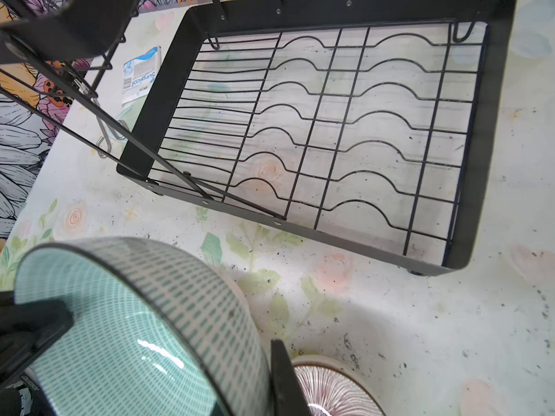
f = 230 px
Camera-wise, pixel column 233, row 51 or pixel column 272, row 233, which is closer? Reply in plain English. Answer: Pixel column 272, row 233 is in front.
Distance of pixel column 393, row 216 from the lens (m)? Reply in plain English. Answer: Estimated at 0.267 m.
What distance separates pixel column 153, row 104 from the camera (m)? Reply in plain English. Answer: Around 0.351 m.
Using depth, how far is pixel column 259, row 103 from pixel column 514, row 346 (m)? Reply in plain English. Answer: Just about 0.380 m.
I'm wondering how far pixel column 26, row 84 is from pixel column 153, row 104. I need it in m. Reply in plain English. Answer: I'd say 0.412 m.
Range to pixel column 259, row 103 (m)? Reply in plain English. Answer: 0.359 m from the camera.
